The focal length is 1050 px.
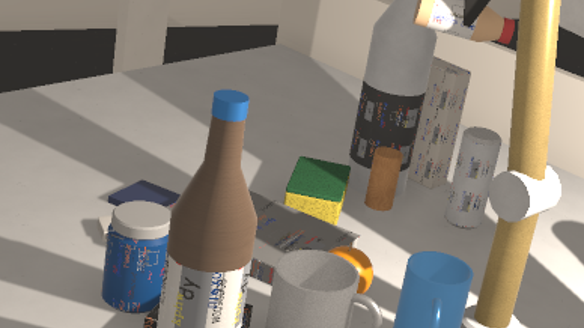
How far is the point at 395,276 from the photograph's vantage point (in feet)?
4.208

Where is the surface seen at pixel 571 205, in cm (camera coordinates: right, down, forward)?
(41.9, 6.3, 155.3)

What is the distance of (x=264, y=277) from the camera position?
4.020 ft

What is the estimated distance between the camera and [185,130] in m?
1.594

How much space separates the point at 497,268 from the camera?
3.639 feet

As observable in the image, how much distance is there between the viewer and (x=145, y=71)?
5.878 ft

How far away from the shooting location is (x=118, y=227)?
1100 mm

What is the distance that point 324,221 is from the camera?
133.3 centimetres

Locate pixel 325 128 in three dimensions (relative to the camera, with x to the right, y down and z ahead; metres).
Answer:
(0.054, -0.056, 1.683)

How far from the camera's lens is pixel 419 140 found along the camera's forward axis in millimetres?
1526

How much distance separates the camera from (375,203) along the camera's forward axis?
1.438 m
